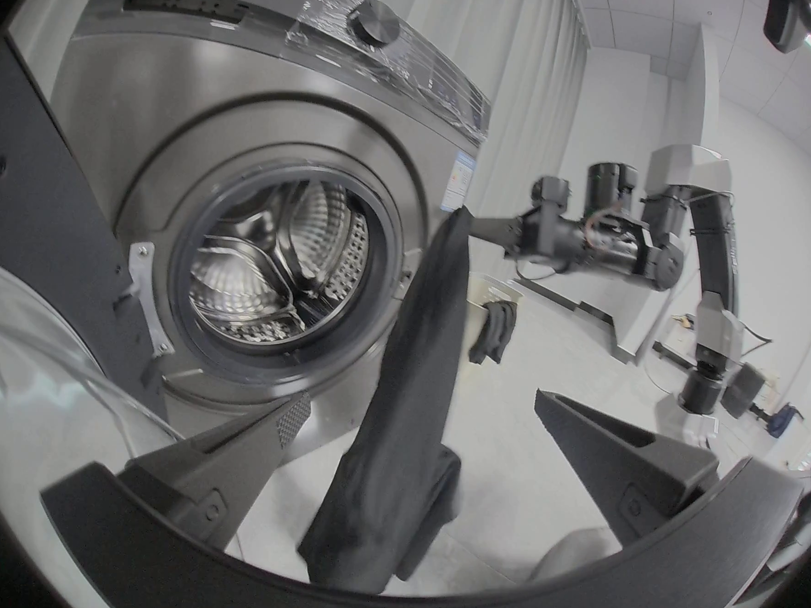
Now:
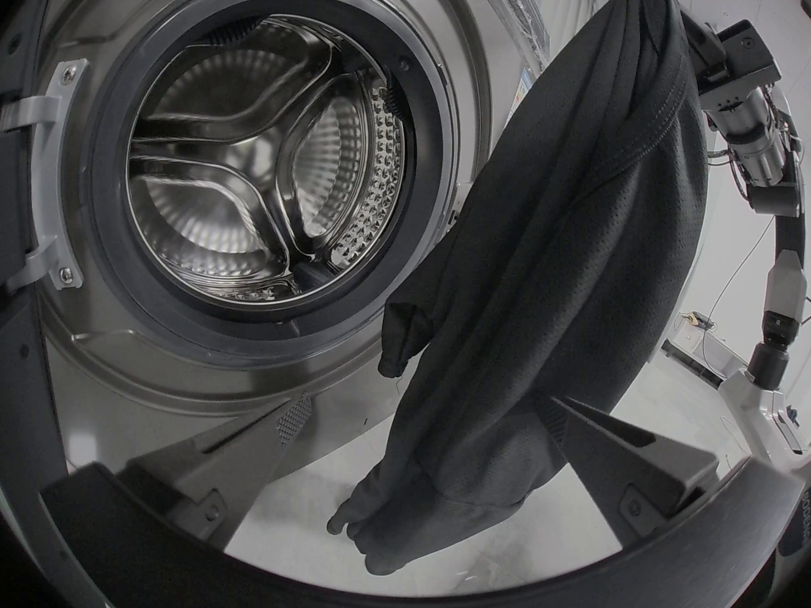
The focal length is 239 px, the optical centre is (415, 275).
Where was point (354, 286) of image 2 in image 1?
[340, 322]
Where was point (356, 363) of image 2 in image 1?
[346, 374]
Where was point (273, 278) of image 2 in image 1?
[280, 311]
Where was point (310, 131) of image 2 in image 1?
[302, 200]
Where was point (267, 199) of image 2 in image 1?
[271, 255]
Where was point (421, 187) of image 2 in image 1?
[378, 258]
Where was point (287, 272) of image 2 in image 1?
[291, 306]
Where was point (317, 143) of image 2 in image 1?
[309, 205]
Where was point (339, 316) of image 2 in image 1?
[328, 348]
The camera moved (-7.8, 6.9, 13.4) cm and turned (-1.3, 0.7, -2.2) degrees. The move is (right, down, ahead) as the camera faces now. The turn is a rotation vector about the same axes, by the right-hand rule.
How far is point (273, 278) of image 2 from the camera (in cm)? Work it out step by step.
Same point in image 1: (280, 311)
Lens distortion: too large to triangulate
Depth ≈ 48.5 cm
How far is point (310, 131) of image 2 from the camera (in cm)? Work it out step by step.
Same point in image 1: (302, 200)
Lens distortion: too large to triangulate
Depth ≈ 39.7 cm
